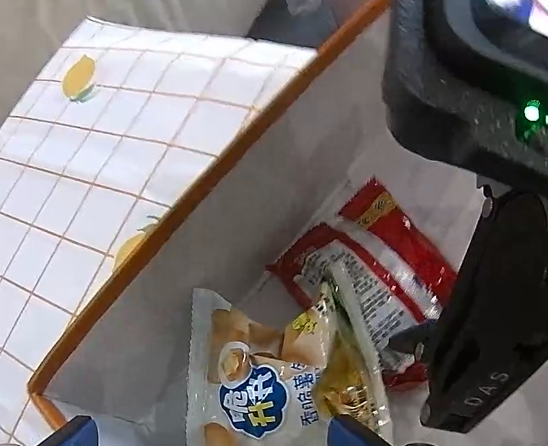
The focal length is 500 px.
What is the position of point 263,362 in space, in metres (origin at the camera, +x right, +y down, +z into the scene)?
(-0.005, 0.065, 0.228)

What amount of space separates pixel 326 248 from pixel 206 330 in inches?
3.37

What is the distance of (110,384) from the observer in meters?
0.23

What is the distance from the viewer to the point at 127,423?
25.1cm

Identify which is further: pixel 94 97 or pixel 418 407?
pixel 94 97

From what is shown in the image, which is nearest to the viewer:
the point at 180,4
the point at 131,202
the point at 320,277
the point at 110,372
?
the point at 110,372

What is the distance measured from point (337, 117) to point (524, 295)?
0.575ft

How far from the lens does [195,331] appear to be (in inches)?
9.57

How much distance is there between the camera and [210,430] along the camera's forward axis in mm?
229

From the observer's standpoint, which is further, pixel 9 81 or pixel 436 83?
pixel 9 81

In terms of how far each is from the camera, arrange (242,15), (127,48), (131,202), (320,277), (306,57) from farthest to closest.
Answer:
(242,15) > (127,48) > (306,57) > (131,202) > (320,277)

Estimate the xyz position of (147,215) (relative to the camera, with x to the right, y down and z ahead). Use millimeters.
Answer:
(-91, -6, 356)

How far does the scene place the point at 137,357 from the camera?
9.46 inches

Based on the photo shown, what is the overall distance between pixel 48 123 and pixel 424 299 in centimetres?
36.6

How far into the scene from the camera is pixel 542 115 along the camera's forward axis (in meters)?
0.07

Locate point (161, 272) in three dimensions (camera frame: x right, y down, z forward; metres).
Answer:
(-0.051, 0.022, 0.223)

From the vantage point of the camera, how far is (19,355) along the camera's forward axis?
0.32 m

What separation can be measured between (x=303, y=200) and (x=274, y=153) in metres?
0.06

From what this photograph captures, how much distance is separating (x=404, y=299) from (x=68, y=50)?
0.43 meters

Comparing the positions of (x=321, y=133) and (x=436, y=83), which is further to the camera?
(x=321, y=133)

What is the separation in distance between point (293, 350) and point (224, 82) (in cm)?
25.1

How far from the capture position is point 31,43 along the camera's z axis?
1.707ft

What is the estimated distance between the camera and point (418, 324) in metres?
0.25
